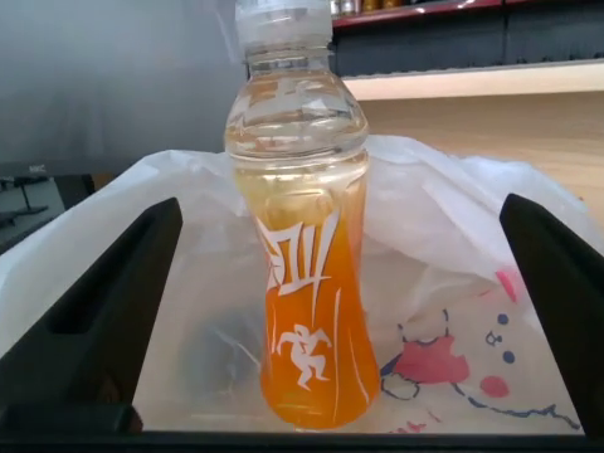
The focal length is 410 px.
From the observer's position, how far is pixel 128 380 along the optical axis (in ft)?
0.286

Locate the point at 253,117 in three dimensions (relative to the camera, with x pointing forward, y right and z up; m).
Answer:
(0.175, -0.020, 0.046)

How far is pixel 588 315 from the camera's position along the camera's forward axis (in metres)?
0.081

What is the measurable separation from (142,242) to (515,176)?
21.8 centimetres

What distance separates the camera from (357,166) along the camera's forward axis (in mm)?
183

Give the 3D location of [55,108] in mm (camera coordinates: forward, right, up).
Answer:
(456, -269, 129)

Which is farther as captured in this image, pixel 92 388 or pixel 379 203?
pixel 379 203

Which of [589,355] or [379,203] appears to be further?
[379,203]

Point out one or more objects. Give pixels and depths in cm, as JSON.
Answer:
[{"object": "bag", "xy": [466, 277], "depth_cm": 27.3}, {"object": "bottle", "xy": [300, 239], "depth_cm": 18.1}]

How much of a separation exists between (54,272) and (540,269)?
0.172m

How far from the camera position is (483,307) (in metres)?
0.274

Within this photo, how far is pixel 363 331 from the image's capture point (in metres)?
0.217

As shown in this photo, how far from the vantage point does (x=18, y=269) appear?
15.2cm

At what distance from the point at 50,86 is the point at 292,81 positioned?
39.8 cm

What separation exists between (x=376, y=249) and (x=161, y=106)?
0.280 m

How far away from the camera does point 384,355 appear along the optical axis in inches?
11.10

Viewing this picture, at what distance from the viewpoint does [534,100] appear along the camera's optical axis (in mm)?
383

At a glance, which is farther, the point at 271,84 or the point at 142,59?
the point at 142,59
